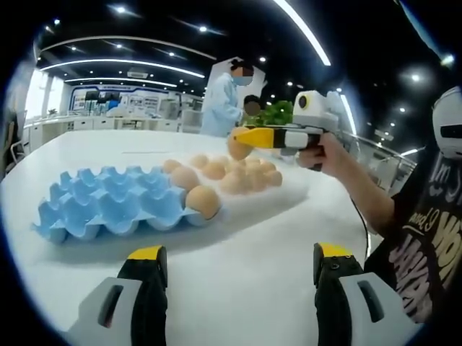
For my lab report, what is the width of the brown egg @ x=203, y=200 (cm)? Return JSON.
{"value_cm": 3.8}
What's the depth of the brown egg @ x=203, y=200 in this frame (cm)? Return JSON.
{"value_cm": 15.8}
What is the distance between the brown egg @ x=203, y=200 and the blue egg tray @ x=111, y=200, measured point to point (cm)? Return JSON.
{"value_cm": 10.3}
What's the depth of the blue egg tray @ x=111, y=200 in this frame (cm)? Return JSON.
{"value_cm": 11.8}
